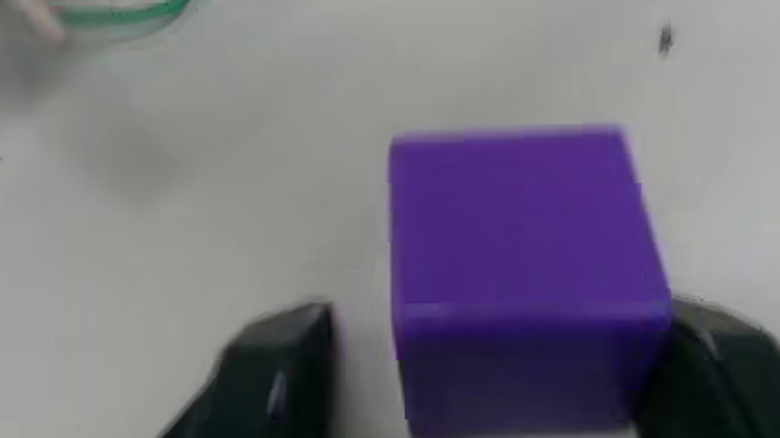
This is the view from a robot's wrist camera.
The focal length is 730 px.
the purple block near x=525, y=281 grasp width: 0.028 meters
